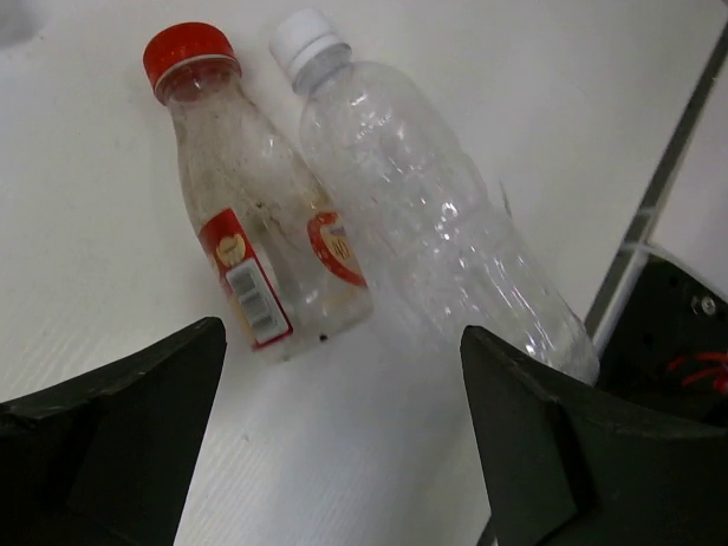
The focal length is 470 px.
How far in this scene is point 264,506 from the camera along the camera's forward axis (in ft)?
0.72

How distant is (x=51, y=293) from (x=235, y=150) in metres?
0.11

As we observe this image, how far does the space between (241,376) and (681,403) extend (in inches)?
8.75

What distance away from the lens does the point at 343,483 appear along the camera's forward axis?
0.756 ft

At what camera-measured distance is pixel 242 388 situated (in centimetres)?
22.4

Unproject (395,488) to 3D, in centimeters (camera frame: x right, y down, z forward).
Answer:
(1.6, 11.1, 23.7)

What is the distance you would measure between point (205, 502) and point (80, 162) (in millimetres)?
171

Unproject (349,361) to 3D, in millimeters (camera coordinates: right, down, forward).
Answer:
(-8, 45, 237)

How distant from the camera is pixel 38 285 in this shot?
0.21 meters

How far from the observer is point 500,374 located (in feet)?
0.36

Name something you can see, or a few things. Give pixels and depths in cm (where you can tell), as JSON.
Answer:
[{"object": "clear white-capped bottle", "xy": [436, 218]}, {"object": "red-capped bottle", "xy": [260, 218], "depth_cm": 18.5}]

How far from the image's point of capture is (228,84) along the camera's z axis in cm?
20.4

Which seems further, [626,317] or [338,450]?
[626,317]

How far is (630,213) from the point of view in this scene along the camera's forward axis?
288 mm

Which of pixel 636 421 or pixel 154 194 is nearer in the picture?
pixel 636 421

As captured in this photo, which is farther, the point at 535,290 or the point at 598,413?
the point at 535,290

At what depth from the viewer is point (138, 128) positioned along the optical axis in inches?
8.81

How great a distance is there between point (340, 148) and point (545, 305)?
4.65 inches
